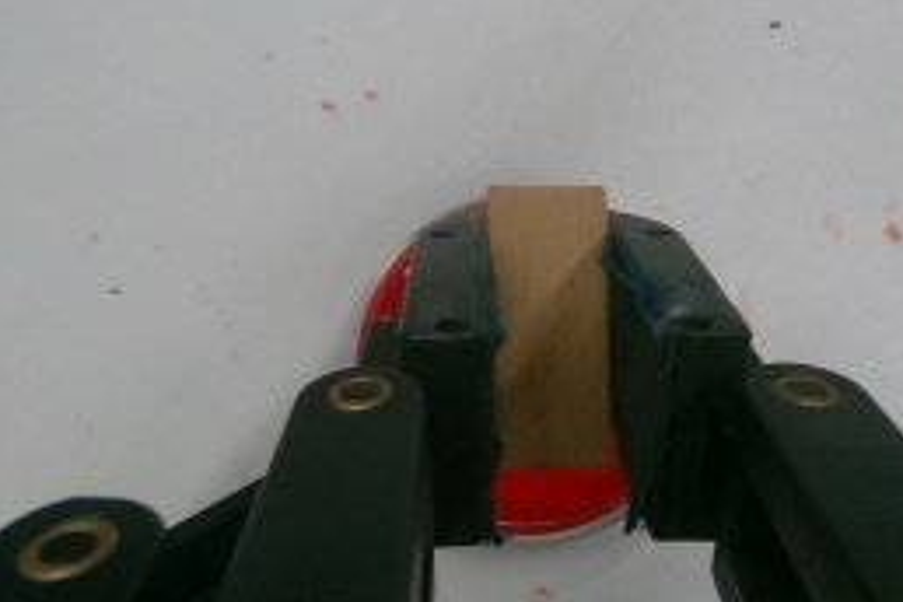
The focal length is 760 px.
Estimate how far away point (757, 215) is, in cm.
18.6
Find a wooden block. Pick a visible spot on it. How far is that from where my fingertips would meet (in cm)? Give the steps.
Where the fingertips would meet: pixel (538, 296), depth ≈ 10.8 cm
Wooden block: pixel (547, 218), depth ≈ 10.6 cm
Ahead = object depth - fingertip depth = 10.6 - 10.8 = -0.2 cm
Right of the fingertips ≈ 0.1 cm
Down from the fingertips ≈ -1.1 cm
Distance = sqrt(ahead^2 + right^2 + down^2) = sqrt((-0.2)^2 + 0.1^2 + (-1.1)^2) = 1.1 cm
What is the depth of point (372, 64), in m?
0.203
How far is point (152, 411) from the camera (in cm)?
18.9
